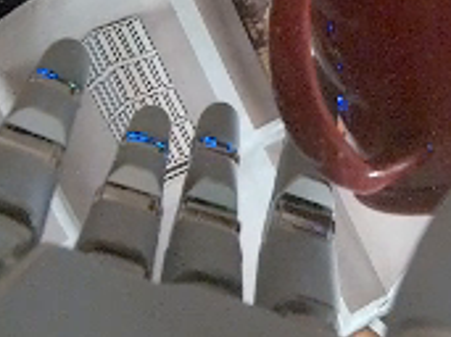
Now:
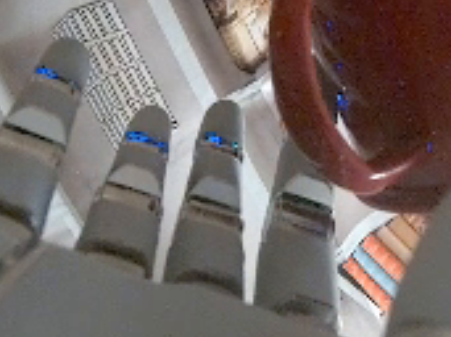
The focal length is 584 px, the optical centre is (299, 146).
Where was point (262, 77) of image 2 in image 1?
hidden
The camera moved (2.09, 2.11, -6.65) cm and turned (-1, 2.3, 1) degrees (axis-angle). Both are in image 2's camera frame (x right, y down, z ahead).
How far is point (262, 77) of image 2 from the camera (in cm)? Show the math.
In image 1: hidden, so can't triangulate
Depth: about 60.6 cm
